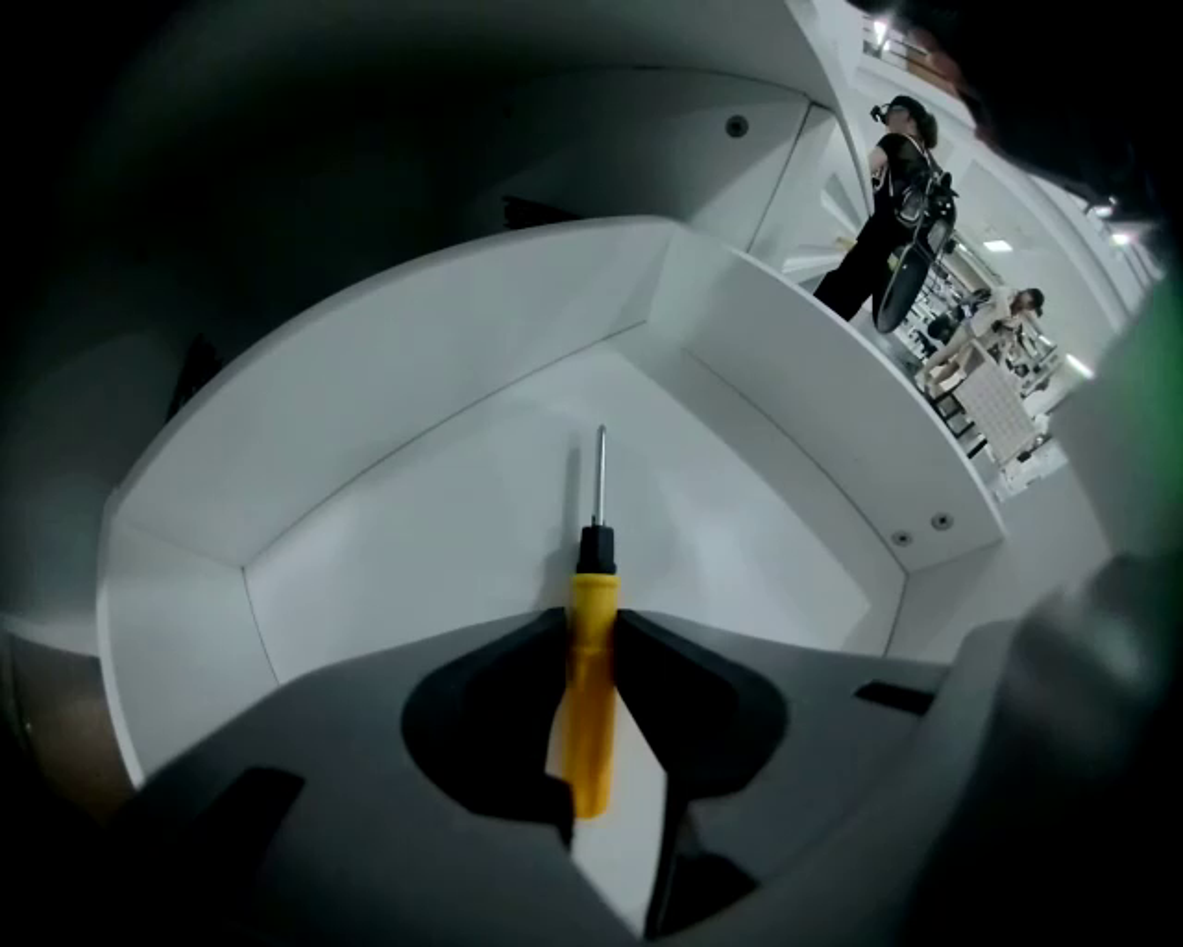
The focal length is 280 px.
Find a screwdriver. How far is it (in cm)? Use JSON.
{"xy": [588, 694], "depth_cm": 9.1}
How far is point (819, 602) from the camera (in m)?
0.121
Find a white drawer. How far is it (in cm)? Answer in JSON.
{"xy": [427, 557], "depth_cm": 10.7}
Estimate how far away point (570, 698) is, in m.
0.092
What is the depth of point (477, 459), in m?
0.133
